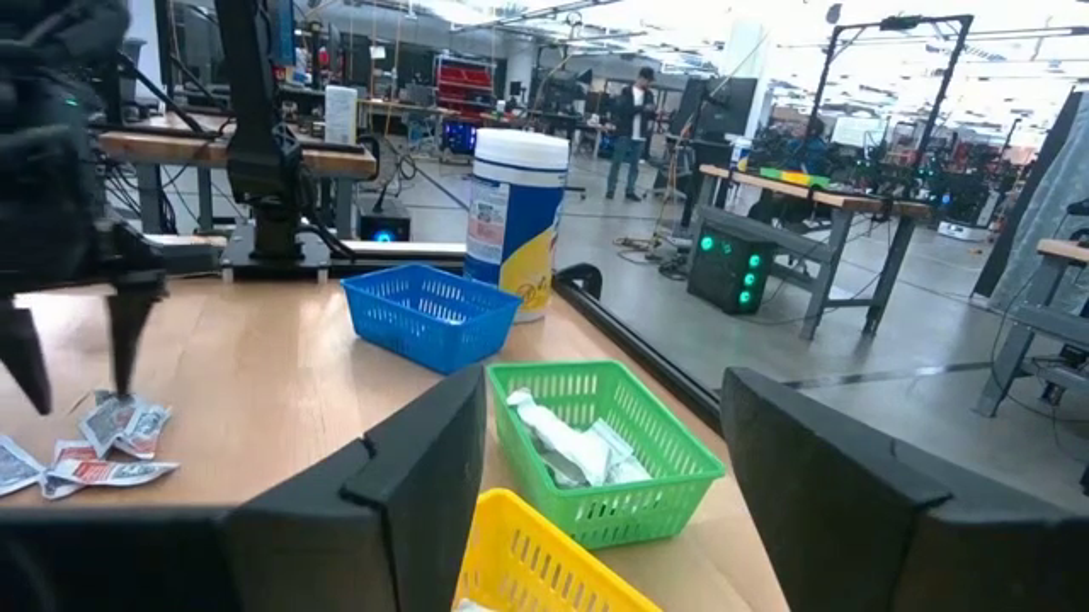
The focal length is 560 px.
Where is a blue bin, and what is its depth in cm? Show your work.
Position in the image: (444, 340)
Edges: (346, 292), (504, 340)
Size in pixels = √((504 − 346)² + (340 − 292)²) = 165 px
Real size ≈ 16.5 cm
Depth = focal length × real size / size in pixels = 560 × 16.5 / 165 = 56.0 cm
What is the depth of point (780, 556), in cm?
8.5
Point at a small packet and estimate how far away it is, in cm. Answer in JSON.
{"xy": [85, 473], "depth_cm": 33.9}
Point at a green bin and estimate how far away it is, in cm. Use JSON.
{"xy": [610, 515], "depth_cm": 33.6}
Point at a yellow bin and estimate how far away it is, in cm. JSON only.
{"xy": [531, 570], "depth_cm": 26.9}
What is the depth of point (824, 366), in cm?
255.6
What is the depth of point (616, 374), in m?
0.450
